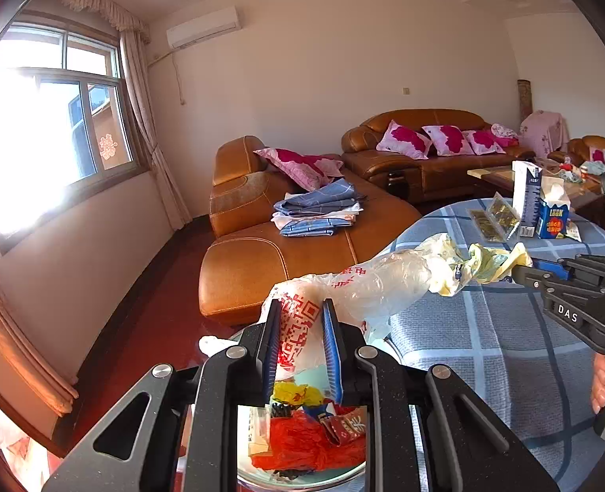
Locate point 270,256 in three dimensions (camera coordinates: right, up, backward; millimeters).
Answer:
(-123, -40, -926)

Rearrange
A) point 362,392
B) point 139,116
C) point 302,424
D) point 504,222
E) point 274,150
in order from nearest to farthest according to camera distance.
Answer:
point 362,392, point 302,424, point 504,222, point 274,150, point 139,116

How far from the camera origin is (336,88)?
223.2 cm

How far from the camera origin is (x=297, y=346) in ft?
0.373

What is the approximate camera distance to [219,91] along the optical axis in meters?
2.107

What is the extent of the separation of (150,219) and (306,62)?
2.259 m

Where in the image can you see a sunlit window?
[63, 133]

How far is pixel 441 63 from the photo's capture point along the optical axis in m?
2.066

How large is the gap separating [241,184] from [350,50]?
7.149 feet

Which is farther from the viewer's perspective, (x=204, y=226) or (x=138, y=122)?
(x=204, y=226)

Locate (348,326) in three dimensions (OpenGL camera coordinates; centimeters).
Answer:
(2.0, -3.4, -10.0)

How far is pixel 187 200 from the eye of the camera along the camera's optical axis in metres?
2.540

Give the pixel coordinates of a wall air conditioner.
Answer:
(204, 26)

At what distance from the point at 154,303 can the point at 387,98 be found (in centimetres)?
303.1

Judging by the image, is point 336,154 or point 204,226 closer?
point 336,154

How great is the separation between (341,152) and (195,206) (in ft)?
5.745

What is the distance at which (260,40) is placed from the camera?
1.892 m

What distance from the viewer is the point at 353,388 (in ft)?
0.219

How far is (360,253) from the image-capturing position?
34.02 inches
